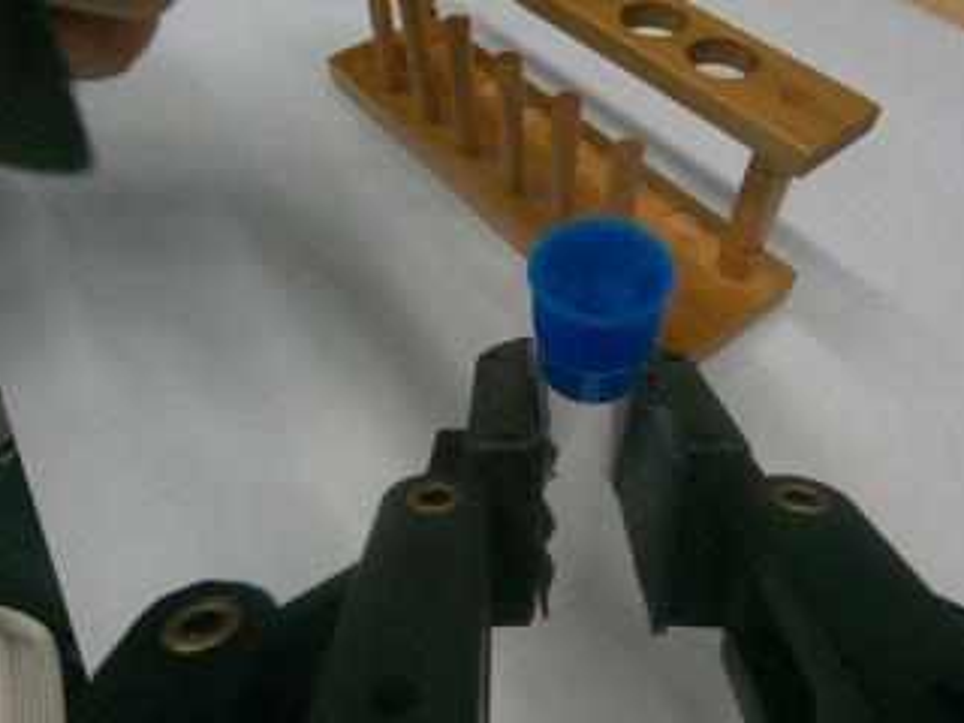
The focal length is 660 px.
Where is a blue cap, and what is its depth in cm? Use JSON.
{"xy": [600, 266], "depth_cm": 6.9}
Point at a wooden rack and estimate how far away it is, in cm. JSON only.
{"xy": [796, 122], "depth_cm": 18.4}
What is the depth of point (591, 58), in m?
0.357
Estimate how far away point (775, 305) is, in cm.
25.3
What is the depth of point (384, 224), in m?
0.284
